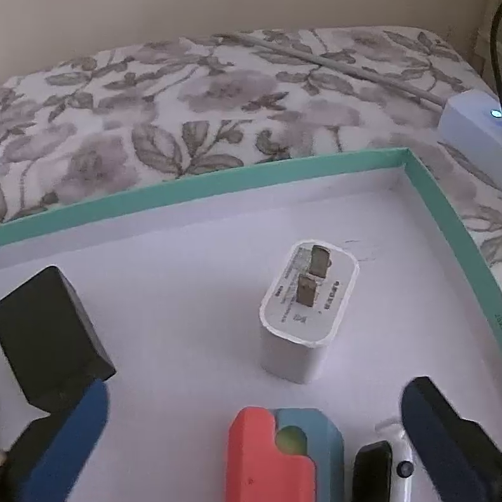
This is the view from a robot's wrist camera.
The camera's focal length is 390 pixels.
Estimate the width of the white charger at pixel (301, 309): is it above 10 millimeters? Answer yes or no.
yes
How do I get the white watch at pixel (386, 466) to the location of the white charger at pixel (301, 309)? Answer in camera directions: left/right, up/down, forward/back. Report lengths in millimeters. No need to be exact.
left by 26; up by 49; forward by 22
